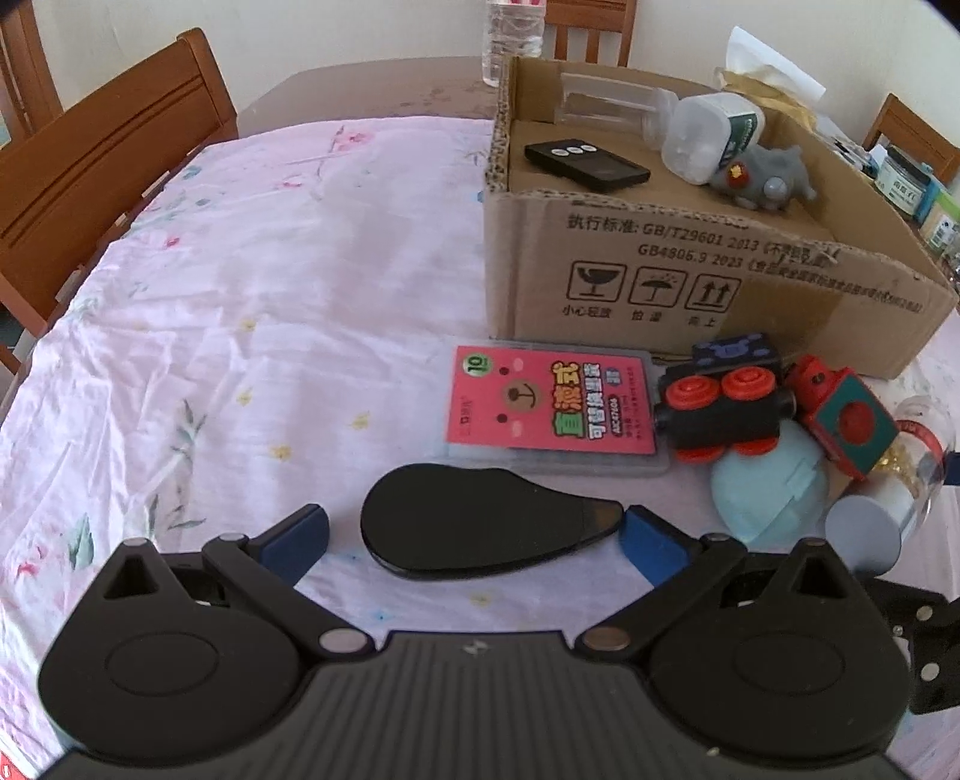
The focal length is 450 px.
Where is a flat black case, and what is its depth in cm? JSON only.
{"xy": [480, 528], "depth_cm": 14.2}
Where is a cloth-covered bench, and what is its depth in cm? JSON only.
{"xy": [239, 299], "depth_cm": 20.6}
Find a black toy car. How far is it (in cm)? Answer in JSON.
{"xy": [718, 407], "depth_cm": 13.4}
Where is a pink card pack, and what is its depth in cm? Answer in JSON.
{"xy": [552, 404], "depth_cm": 16.5}
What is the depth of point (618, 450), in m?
0.155
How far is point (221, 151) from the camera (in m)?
0.324
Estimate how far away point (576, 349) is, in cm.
18.0
